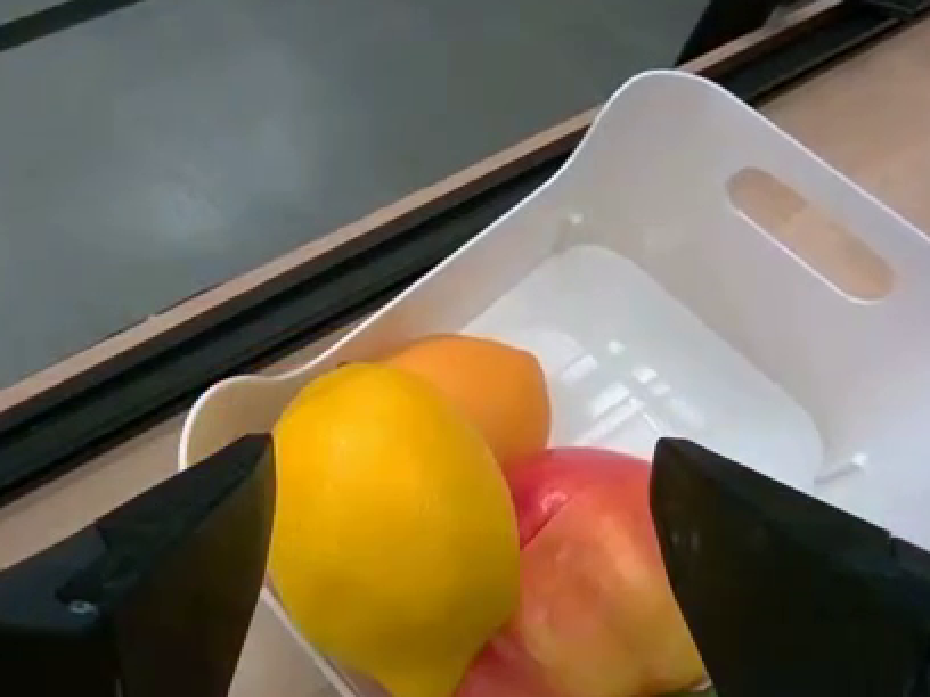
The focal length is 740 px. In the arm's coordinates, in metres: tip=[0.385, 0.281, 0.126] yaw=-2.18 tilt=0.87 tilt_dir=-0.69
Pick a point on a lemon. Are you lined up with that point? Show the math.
Lemon: at (386, 527)
Where the gripper would land if lowered vertically: (422, 532)
Gap right in the image ~ -0.007 m
Gap up in the image ~ 0.001 m
Image right, in the arm's axes = (cos(yaw), sin(yaw)) = (cos(-2.18), sin(-2.18)) = (-0.572, -0.820)
Image up, in the arm's axes = (-sin(yaw), cos(yaw)) = (0.820, -0.572)
Move = gap right * image right + gap up * image up = -0.007 * (-0.572, -0.820) + 0.001 * (0.820, -0.572) = (0.005, 0.005) m
New position = tip + move = (0.385, 0.281) + (0.005, 0.005) = (0.390, 0.286) m
Distance to move = sqrt(0.005**2 + 0.005**2) = 0.007 m
Lined up (within 0.02 m)? 0.007 < 0.02, so yes
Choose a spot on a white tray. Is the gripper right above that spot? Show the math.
White tray: at (922, 365)
Where the gripper would land if lowered vertically: (422, 532)
Gap right in the image ~ 0.160 m
Gap up in the image ~ 0.066 m
Image right, in the arm's axes = (cos(yaw), sin(yaw)) = (cos(-2.18), sin(-2.18)) = (-0.572, -0.820)
Image up, in the arm's axes = (-sin(yaw), cos(yaw)) = (0.820, -0.572)
Move = gap right * image right + gap up * image up = 0.160 * (-0.572, -0.820) + 0.066 * (0.820, -0.572) = (-0.037, -0.169) m
New position = tip + move = (0.385, 0.281) + (-0.037, -0.169) = (0.348, 0.112) m
Distance to move = sqrt((-0.037)**2 + (-0.169)**2) = 0.173 m
Lined up (within 0.02 m)? 0.173 >= 0.02, so no
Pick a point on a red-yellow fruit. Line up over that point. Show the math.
Red-yellow fruit: at (602, 593)
Where the gripper would land if lowered vertically: (422, 532)
Gap right in the image ~ 0.043 m
Gap up in the image ~ -0.004 m
Image right, in the arm's axes = (cos(yaw), sin(yaw)) = (cos(-2.18), sin(-2.18)) = (-0.572, -0.820)
Image up, in the arm's axes = (-sin(yaw), cos(yaw)) = (0.820, -0.572)
Move = gap right * image right + gap up * image up = 0.043 * (-0.572, -0.820) + (-0.004) * (0.820, -0.572) = (-0.028, -0.033) m
New position = tip + move = (0.385, 0.281) + (-0.028, -0.033) = (0.357, 0.248) m
Distance to move = sqrt((-0.028)**2 + (-0.033)**2) = 0.043 m
Lined up before moving (within 0.02 m)? 0.043 >= 0.02, so no
